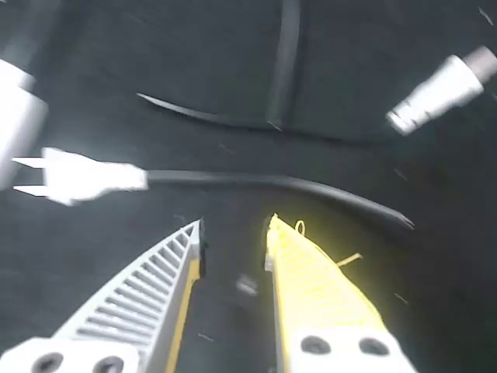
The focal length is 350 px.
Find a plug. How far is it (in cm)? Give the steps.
Pixel: (74, 178)
Endpoints: (74, 203), (83, 156)
Apparent span = √((83 − 74)² + (203 − 156)²) = 48 px
Real span ≈ 2.4 cm
Distance from the camera = focal length × real span ÷ apparent span = 350 × 2.4 ÷ 48 = 17.5 cm
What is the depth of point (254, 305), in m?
0.18
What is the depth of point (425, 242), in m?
0.18
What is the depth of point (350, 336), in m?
0.07
